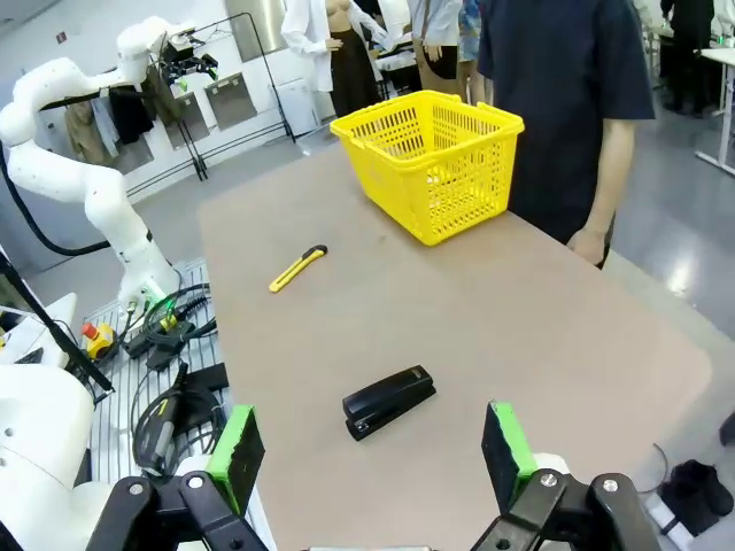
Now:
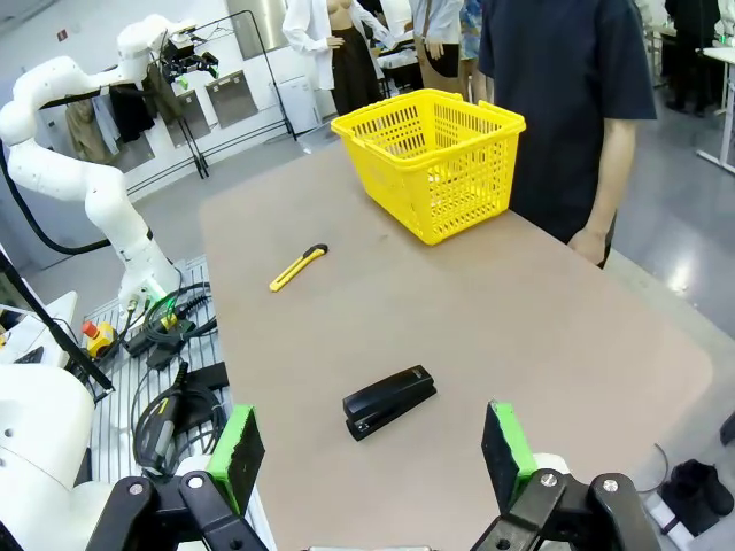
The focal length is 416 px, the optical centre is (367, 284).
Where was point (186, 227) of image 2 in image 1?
[185, 229]
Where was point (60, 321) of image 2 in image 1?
[60, 323]
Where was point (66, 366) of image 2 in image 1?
[65, 367]
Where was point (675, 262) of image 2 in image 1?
[674, 263]
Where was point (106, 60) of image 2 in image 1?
[105, 61]
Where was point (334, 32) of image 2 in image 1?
[333, 34]
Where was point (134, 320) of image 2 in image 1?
[134, 322]
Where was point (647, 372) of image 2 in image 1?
[646, 371]
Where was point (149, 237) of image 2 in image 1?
[149, 238]
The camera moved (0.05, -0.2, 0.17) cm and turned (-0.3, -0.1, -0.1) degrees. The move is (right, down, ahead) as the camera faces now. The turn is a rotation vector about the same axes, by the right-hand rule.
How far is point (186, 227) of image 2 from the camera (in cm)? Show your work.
Match in image 1: (185, 229)
Lens distortion: too large to triangulate
Depth by eye ~ 317.3 cm
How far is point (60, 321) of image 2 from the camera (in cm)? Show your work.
Match in image 1: (60, 323)
Lens distortion: too large to triangulate
Depth by eye ~ 103.3 cm
